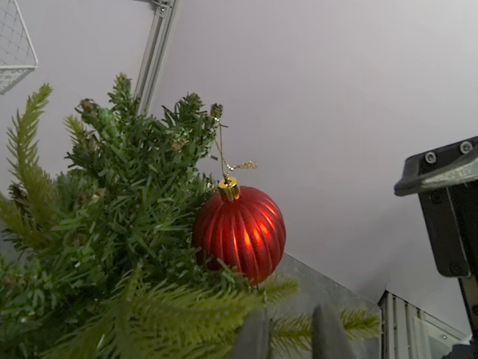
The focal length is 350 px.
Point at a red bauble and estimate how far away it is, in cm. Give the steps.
Location: (238, 233)
Endpoints: (200, 213), (283, 251)
Size in the image = √((283 − 200)² + (251 − 213)²) = 91 px
Physical size ≈ 5.3 cm
Distance from the camera = focal length × physical size / size in the image = 350 × 5.3 / 91 = 20.4 cm
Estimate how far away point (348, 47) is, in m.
0.751
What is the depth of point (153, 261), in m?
0.197
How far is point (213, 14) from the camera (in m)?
0.817
